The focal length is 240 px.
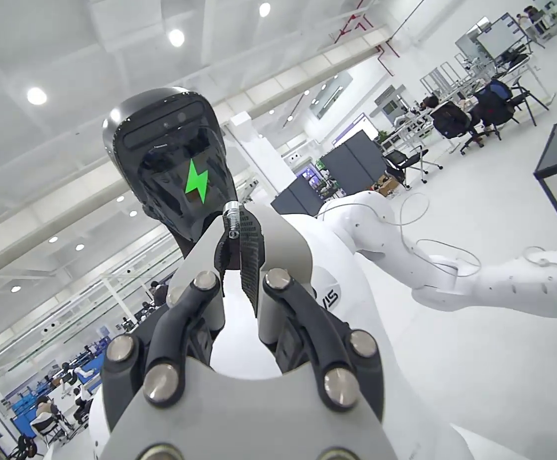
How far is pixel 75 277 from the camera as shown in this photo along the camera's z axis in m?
5.38

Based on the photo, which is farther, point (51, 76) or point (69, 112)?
point (69, 112)

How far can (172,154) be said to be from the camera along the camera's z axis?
11.73 inches

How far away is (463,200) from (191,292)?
3.52 m

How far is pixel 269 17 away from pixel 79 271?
23.414 ft

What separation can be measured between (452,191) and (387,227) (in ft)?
11.34

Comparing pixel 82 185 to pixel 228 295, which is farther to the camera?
pixel 82 185

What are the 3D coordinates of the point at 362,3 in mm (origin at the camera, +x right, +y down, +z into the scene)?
(2150, -5727, 5702)

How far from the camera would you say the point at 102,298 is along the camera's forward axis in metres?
5.47

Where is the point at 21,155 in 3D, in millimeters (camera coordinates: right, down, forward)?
(-4022, -1168, 3114)

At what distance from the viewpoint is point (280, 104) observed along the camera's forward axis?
638.2cm

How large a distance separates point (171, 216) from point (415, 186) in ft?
15.31

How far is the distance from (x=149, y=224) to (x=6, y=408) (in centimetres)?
450.0

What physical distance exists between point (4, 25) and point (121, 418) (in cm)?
411.7

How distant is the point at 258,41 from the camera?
15.018 feet

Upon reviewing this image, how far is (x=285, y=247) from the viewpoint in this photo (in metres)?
0.10

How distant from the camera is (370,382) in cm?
6.7

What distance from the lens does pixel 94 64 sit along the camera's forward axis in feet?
9.62

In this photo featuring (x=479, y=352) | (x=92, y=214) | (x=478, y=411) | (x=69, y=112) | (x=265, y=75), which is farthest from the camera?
(x=265, y=75)

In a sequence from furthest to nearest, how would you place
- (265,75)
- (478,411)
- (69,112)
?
(265,75), (69,112), (478,411)

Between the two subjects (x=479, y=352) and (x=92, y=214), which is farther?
(x=92, y=214)

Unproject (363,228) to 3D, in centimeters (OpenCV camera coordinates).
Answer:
(14.6, -0.3, 44.3)

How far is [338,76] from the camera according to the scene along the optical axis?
260.70 inches
